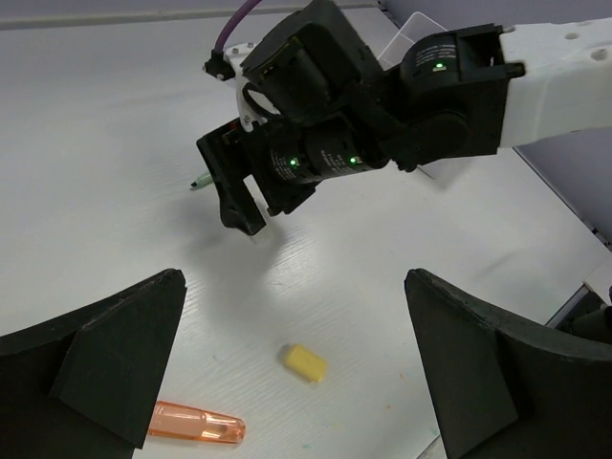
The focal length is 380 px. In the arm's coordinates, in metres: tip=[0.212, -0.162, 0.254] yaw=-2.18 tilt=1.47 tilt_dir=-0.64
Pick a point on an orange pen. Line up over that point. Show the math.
Orange pen: at (175, 421)
Going straight down, the gripper lands at: (224, 390)
Offset right in the picture ≈ -0.040 m
Offset up in the picture ≈ -0.029 m
Picture right, in the arm's axes = (cos(yaw), sin(yaw)) = (cos(-2.18), sin(-2.18)) = (-0.572, -0.820)
Picture up, in the arm's axes = (-sin(yaw), cos(yaw)) = (0.820, -0.572)
Move = offset right * picture right + offset up * picture up = -0.040 * (-0.572, -0.820) + (-0.029) * (0.820, -0.572) = (-0.001, 0.049) m
Goal = tip + move = (0.212, -0.162) + (-0.001, 0.049) = (0.211, -0.113) m
Distance to move = sqrt((-0.001)^2 + 0.049^2) = 0.049 m
Already lined up (within 0.02 m)? 0.049 >= 0.02, so no
